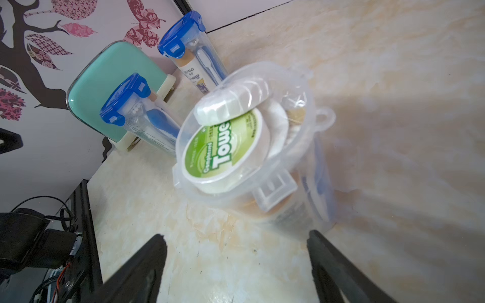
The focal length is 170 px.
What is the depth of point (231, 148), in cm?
7.5
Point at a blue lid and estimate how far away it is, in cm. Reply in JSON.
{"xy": [170, 41], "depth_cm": 27.2}
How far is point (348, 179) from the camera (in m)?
0.174
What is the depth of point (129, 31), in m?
0.615
